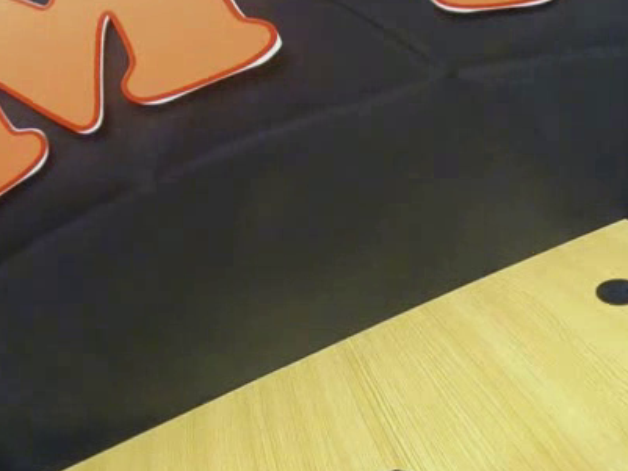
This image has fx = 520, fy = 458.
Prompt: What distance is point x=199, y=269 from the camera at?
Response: 544 millimetres

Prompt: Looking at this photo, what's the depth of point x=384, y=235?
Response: 572 millimetres

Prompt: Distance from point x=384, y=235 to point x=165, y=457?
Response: 399 millimetres

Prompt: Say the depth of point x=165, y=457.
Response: 534 millimetres

